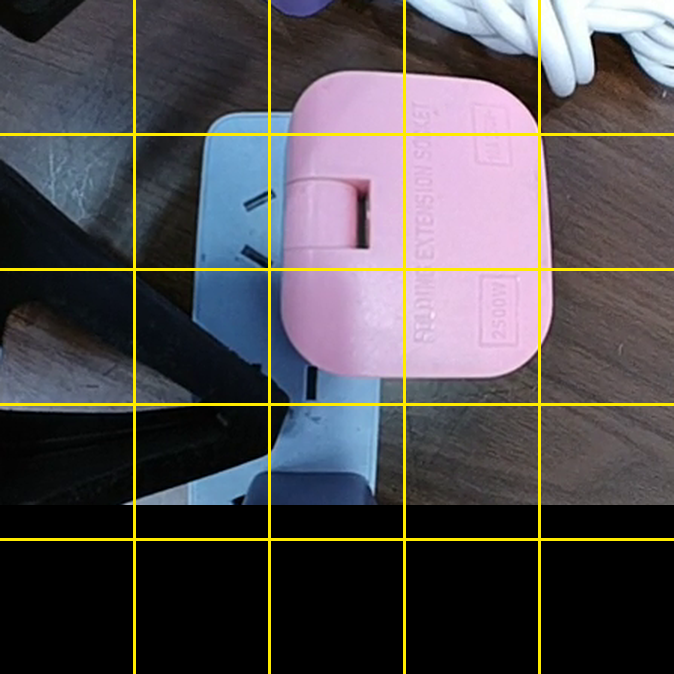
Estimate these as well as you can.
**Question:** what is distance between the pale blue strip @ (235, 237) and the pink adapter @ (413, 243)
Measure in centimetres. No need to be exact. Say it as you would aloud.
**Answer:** four centimetres

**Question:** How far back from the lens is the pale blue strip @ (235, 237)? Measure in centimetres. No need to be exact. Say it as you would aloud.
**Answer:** twelve centimetres

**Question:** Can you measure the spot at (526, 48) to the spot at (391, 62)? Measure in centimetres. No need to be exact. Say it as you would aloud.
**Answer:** five centimetres

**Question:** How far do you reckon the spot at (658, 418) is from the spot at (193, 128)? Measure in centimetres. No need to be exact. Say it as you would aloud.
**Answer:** eighteen centimetres

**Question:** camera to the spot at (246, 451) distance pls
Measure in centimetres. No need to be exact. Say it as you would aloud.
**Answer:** ten centimetres

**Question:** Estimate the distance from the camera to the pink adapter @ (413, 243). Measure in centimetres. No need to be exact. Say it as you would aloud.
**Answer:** ten centimetres

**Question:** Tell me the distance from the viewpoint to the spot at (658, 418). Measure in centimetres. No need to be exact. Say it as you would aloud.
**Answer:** fourteen centimetres

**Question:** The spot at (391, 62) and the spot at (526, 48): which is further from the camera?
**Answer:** the spot at (391, 62)

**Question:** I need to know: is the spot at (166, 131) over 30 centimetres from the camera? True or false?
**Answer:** false

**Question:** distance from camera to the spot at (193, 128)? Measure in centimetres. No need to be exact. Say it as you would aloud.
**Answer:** fifteen centimetres

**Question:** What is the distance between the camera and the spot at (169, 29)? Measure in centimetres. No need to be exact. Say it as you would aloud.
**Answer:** sixteen centimetres

